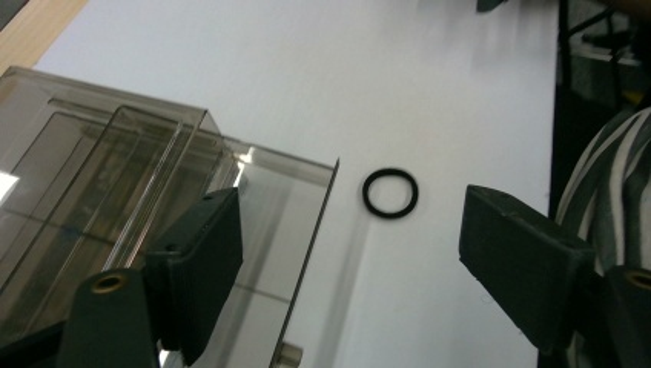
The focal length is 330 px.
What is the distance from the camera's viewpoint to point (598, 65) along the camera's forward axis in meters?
1.172

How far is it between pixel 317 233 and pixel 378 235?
0.159ft

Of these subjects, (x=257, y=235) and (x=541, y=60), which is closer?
(x=257, y=235)

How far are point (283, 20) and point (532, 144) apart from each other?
0.906ft

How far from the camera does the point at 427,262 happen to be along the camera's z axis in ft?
0.831

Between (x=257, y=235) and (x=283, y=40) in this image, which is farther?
(x=283, y=40)

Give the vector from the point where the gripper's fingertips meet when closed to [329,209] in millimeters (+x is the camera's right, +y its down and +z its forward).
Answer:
(-6, 13, 158)

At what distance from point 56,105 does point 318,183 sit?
7.51 inches

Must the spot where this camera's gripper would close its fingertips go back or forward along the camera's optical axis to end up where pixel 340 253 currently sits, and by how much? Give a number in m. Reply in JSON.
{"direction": "forward", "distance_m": 0.144}

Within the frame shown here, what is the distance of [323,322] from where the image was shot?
0.238 metres

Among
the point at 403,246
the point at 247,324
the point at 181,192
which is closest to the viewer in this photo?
the point at 181,192

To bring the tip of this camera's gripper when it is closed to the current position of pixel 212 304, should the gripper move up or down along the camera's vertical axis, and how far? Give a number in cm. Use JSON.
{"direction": "down", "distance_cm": 2.1}

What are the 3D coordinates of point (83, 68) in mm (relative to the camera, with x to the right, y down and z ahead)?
(-247, -119, 337)

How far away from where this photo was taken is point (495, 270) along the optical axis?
85 millimetres

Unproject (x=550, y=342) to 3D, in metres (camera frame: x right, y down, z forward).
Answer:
(0.048, 0.034, 0.070)

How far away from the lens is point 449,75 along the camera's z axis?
12.75 inches

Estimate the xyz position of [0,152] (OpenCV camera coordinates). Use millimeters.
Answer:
(-206, -20, 210)

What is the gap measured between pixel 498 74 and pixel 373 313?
25.5cm

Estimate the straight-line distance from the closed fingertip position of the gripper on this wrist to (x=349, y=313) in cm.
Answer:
15.3

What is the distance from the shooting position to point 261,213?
272mm

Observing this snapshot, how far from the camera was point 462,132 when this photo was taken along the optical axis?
0.978ft

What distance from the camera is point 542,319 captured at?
0.235ft

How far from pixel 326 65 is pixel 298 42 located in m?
0.043

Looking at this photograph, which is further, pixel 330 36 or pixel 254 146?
pixel 330 36

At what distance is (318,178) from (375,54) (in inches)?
5.86

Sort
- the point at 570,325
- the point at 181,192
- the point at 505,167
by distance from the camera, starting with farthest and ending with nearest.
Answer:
1. the point at 505,167
2. the point at 181,192
3. the point at 570,325

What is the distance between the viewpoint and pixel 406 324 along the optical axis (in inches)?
9.31
